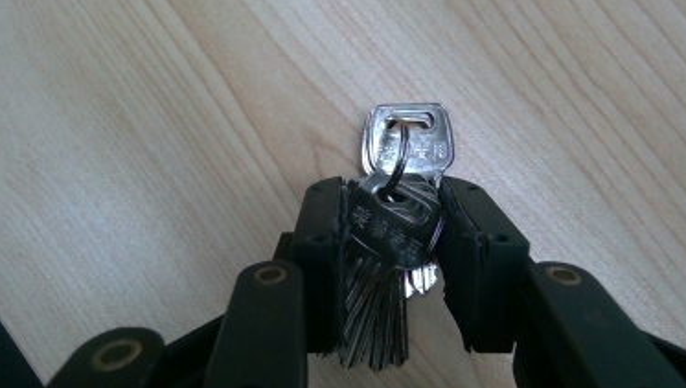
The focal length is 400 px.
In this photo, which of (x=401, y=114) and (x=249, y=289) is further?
(x=401, y=114)

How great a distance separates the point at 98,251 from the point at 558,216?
0.429 feet

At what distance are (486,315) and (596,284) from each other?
19mm

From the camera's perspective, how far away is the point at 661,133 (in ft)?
0.368

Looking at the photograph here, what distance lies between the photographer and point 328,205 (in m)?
0.081

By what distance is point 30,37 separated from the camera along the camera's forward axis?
0.394 ft

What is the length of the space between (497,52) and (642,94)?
0.146 feet

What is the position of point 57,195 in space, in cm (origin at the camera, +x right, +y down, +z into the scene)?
(-8.1, 0.0, 11.7)

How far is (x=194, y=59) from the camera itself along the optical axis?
118mm

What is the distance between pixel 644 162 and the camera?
0.112 metres

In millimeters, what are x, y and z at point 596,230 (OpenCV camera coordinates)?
(73, 11, 111)

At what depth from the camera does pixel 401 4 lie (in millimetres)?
117

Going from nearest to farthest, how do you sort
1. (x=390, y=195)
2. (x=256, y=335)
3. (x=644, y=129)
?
(x=256, y=335) → (x=390, y=195) → (x=644, y=129)

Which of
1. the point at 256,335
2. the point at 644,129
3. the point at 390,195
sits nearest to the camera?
the point at 256,335

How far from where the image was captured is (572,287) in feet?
0.211

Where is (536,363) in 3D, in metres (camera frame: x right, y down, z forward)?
(0.031, 0.027, 0.064)

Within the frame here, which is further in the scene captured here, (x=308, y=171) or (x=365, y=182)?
(x=308, y=171)

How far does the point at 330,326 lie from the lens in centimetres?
7.4

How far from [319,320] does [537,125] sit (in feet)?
0.277

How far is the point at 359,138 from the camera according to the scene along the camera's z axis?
0.115 metres

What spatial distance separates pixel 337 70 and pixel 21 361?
120mm

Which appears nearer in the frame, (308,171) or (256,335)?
(256,335)

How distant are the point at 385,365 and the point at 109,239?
8.4 centimetres
